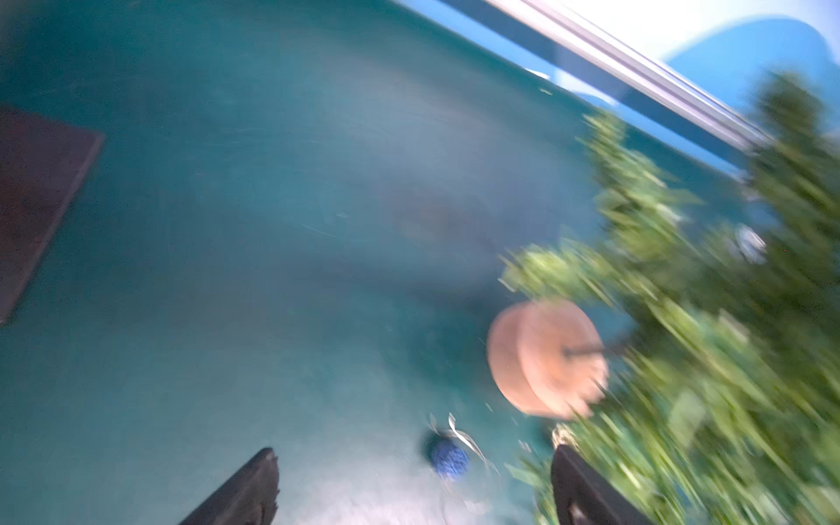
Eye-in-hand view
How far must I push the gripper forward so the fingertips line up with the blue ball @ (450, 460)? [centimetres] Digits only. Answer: 9.3
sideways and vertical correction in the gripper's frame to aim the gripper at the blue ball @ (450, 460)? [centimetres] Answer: right 3.0, down 14.5
